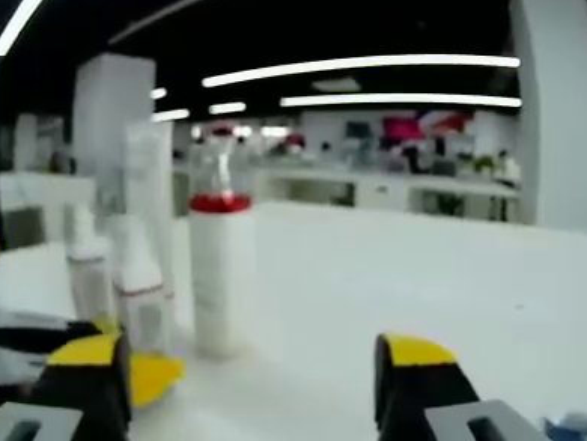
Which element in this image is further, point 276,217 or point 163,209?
point 276,217

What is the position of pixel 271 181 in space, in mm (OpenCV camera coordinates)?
(-195, -353, 2866)

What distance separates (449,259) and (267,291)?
34.9 centimetres

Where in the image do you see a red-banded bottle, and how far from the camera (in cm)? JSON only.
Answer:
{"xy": [220, 267], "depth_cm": 21.9}

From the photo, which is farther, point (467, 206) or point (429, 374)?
point (467, 206)

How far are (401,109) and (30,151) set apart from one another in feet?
19.13

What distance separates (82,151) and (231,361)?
4365mm

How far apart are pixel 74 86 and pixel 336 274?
15.990ft

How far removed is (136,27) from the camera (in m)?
2.97

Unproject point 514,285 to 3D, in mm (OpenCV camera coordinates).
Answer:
(344, 104, 402)

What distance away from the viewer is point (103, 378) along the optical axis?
68 millimetres

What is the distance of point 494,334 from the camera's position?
0.915ft

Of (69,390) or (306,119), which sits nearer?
(69,390)

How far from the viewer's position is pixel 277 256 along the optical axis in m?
0.54

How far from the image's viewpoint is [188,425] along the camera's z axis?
170 millimetres

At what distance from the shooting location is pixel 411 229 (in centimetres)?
77.3

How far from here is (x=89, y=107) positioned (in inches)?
133.05

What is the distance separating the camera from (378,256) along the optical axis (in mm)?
552
